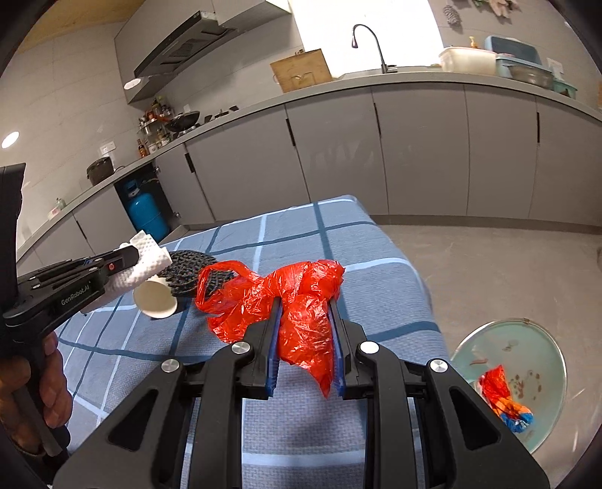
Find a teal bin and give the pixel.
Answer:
(527, 380)

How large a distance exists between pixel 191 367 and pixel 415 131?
1092mm

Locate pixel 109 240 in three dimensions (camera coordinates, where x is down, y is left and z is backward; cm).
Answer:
(-5.3, 138.0, -124.6)

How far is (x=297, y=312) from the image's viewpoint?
0.343ft

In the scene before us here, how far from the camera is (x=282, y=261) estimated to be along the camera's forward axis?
33.0 centimetres

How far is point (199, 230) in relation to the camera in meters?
1.87

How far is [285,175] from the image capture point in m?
1.24

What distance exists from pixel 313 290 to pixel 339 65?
1.67 m

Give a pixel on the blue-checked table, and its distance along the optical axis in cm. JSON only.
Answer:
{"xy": [376, 271], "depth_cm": 26.5}

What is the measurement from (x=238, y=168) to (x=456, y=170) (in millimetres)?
1202

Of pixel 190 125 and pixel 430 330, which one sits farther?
pixel 190 125

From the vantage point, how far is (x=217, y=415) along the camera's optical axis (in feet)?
0.15

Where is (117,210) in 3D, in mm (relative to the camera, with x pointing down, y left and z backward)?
(-273, 1354, -1301)

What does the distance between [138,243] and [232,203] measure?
55.09 inches

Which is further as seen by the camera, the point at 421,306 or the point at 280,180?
the point at 280,180

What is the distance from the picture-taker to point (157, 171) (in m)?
1.61

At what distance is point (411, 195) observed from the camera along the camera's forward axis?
3.400ft

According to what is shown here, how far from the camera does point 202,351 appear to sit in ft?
0.75

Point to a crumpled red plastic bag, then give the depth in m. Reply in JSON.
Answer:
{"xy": [301, 323], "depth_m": 0.102}

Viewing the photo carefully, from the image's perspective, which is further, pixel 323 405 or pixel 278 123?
pixel 278 123
